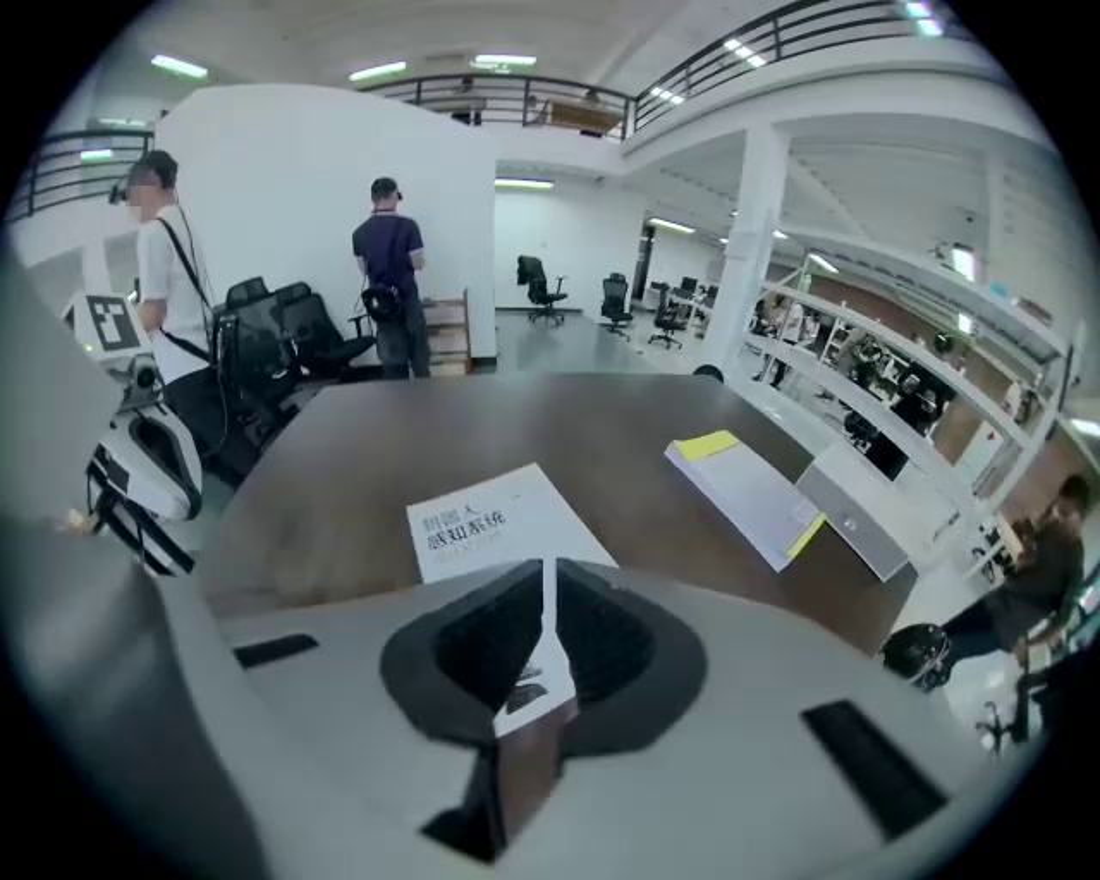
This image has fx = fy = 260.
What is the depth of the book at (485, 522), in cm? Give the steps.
Physical span ≈ 20.4 cm
Edges: (411, 530), (574, 513)
Span in the image = √((574 − 411)² + (530 − 513)²) = 164 px
Distance from the camera = focal length × physical span / span in the image = 260 × 20.4 / 164 = 32.3 cm
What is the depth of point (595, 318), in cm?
470.7
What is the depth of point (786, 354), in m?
1.48
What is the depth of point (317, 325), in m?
1.66
